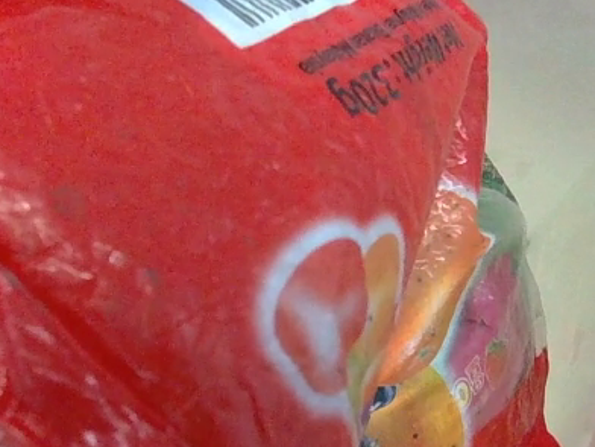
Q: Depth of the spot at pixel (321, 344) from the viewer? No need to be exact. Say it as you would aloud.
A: sixty-two millimetres
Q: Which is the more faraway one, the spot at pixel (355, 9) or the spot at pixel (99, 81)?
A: the spot at pixel (355, 9)
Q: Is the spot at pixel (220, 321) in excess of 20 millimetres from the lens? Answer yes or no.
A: yes
